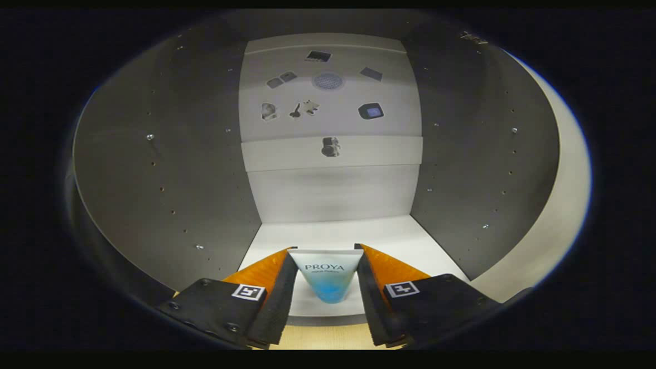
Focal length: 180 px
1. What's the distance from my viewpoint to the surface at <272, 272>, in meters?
That's 0.105 meters.
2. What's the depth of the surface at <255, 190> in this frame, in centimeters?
The camera is 39.4 centimeters from the surface at <255, 190>.
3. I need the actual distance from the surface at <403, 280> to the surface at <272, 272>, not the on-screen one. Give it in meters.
About 0.083 meters.
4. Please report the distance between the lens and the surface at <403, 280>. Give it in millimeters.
About 86 millimeters from the camera.
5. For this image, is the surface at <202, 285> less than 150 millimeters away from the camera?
yes
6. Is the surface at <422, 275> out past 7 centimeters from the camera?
yes
